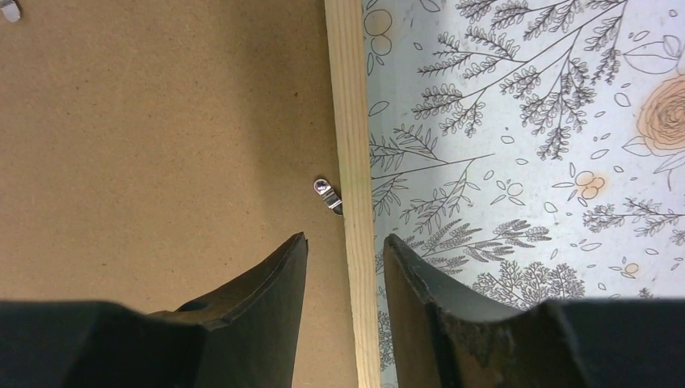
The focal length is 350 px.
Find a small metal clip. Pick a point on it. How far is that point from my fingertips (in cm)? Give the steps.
Where the fingertips would meet: at (343, 241), depth ≈ 14.9 cm
Small metal clip: at (321, 186), depth ≈ 18.3 cm
Ahead = object depth - fingertip depth = 18.3 - 14.9 = 3.4 cm
Right of the fingertips ≈ -1.2 cm
Down from the fingertips ≈ -2.4 cm
Straight-line distance = √(ahead² + right² + down²) = √(3.4² + (-1.2)² + (-2.4)²) = 4.3 cm
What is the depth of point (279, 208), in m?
0.188
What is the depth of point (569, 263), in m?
0.209
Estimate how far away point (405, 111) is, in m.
0.176
